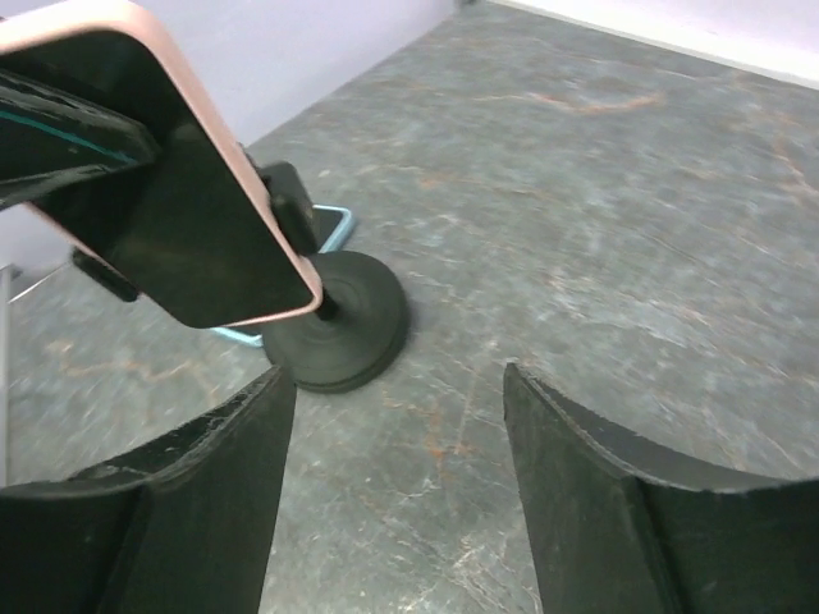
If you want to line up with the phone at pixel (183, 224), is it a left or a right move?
My answer: left.

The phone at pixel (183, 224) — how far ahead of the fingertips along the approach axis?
Approximately 2.4 inches.

